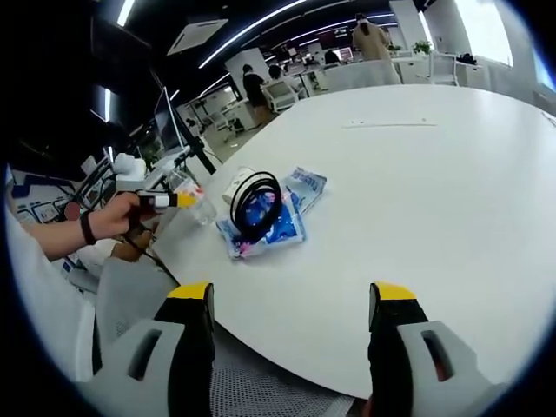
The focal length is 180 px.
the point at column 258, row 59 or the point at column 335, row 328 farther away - the point at column 258, row 59
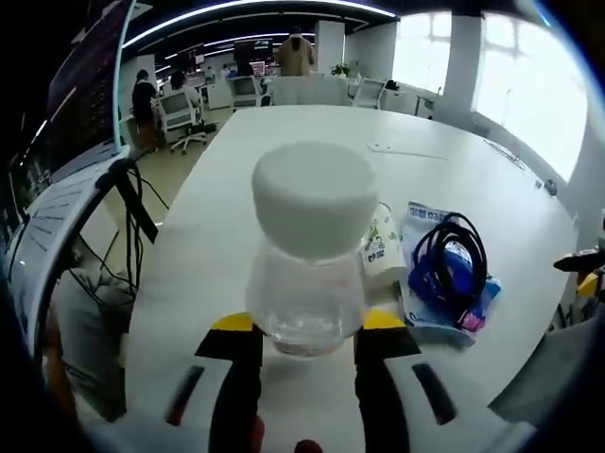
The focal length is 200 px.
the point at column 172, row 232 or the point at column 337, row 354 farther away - the point at column 172, row 232
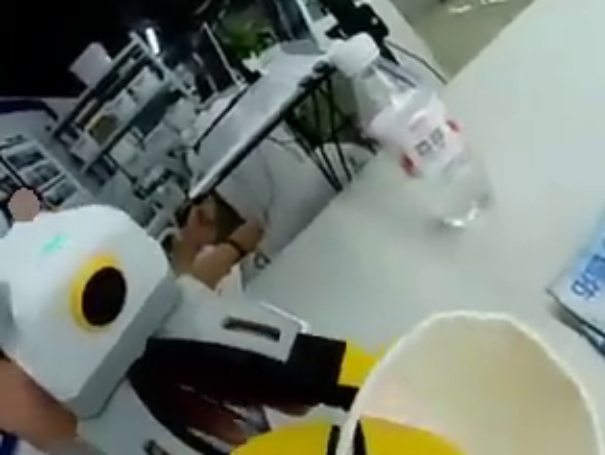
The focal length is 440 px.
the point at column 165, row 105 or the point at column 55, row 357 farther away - the point at column 165, row 105
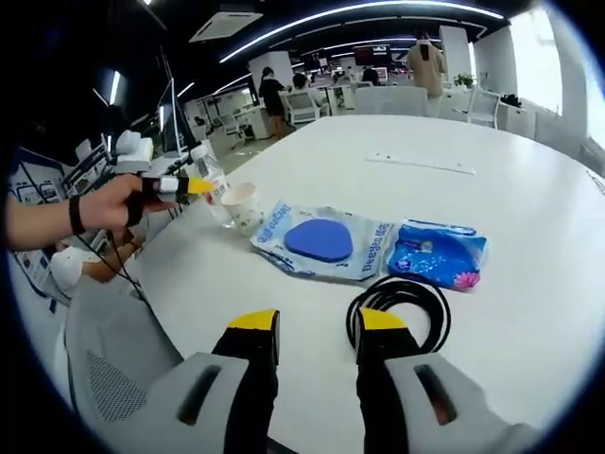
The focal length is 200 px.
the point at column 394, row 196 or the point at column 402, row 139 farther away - the point at column 402, row 139
